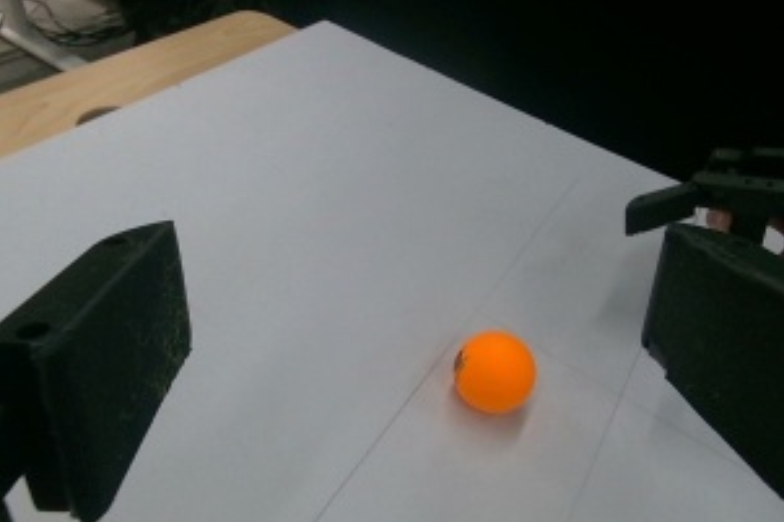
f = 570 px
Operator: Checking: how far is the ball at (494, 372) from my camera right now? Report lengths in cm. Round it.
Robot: The ball at (494, 372) sits about 26 cm away.
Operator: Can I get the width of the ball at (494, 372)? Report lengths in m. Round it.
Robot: roughly 0.04 m
